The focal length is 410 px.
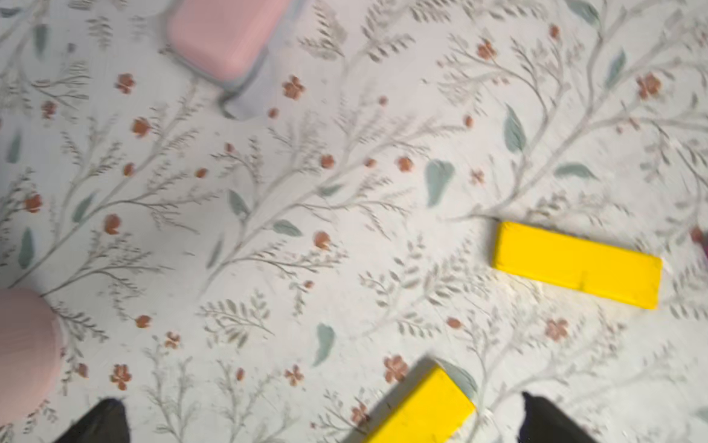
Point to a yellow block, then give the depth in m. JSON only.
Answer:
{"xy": [407, 438], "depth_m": 0.256}

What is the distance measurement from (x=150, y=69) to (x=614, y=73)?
1.113 ft

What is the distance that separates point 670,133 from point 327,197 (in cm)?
22.5

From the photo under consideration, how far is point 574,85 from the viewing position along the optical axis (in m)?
0.28

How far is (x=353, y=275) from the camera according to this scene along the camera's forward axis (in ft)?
0.92

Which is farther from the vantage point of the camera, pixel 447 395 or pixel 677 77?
pixel 677 77

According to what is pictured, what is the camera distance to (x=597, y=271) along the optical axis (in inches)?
10.13

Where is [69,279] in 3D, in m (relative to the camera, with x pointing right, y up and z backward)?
(-0.217, -0.041, -0.295)

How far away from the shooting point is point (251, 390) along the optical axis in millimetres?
279

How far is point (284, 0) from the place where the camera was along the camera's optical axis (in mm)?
264

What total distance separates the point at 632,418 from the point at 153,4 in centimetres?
43.2

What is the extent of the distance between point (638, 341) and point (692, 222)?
0.08m

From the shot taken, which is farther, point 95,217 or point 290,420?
point 95,217

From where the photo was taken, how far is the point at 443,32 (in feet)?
0.95

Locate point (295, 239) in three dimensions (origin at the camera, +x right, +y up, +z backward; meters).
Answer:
(-0.042, -0.011, -0.285)

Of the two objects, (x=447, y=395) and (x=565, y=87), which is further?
(x=565, y=87)

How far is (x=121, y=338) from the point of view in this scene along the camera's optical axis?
11.34 inches

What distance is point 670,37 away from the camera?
0.28 m
